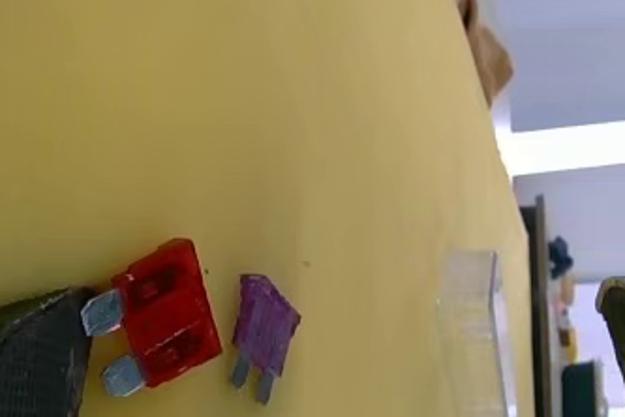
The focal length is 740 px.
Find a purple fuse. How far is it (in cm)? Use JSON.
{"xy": [263, 327], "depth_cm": 15.1}
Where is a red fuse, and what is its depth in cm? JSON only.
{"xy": [160, 316], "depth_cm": 10.8}
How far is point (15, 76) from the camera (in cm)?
9.9
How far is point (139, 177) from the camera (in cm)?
12.3
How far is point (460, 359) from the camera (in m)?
0.335
